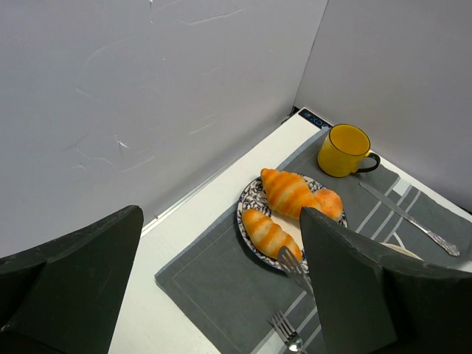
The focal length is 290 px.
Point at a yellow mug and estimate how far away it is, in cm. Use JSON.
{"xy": [344, 149], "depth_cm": 60.8}
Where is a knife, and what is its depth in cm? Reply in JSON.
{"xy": [431, 234], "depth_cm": 58.0}
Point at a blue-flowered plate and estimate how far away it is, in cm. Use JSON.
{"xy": [254, 198], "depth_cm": 57.8}
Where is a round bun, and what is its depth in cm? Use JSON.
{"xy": [327, 200], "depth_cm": 54.9}
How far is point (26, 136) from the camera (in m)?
0.284
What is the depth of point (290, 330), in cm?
45.7
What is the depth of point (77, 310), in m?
0.091
